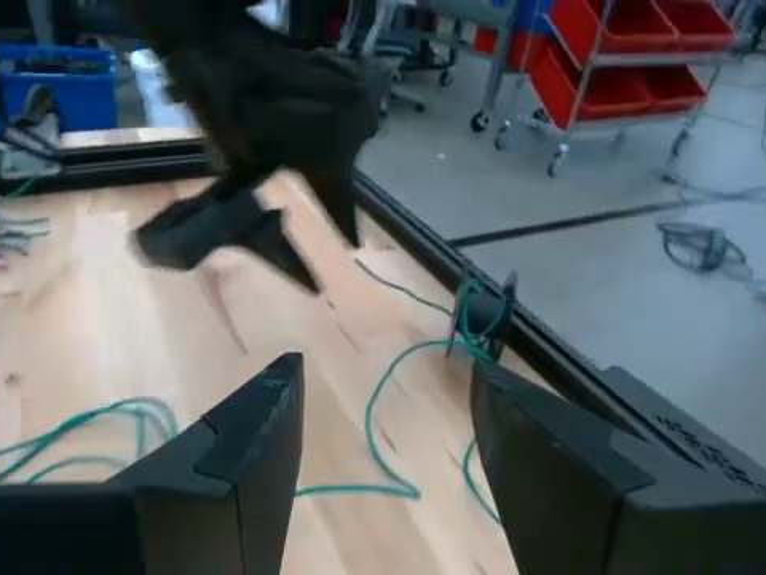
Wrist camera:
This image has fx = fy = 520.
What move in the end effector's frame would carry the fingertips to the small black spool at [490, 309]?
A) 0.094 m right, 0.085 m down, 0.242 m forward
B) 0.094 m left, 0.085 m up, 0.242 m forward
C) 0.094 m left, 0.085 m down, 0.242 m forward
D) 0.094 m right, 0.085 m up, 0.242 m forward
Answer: A
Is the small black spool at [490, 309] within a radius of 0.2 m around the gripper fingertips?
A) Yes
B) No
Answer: B
